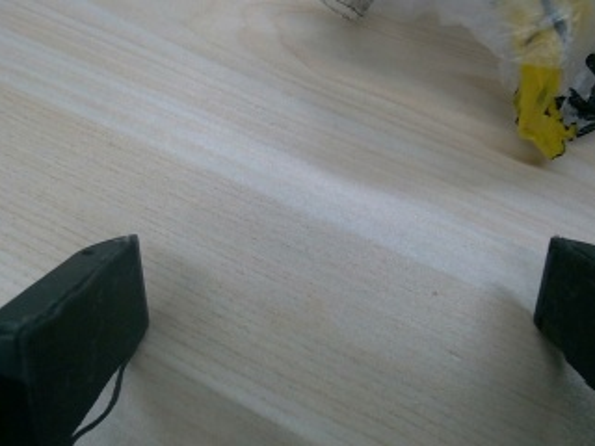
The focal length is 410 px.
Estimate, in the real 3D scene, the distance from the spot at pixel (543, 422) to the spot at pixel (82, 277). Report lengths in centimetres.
9.7 centimetres.
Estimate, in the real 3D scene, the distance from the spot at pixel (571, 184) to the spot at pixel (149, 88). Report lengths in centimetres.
13.2 centimetres.
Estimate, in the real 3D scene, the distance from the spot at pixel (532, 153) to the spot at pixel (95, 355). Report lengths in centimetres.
12.3 centimetres.
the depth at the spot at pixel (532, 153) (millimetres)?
118 millimetres.
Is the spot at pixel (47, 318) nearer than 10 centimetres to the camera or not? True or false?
True.
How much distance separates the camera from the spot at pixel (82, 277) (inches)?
2.5 inches.
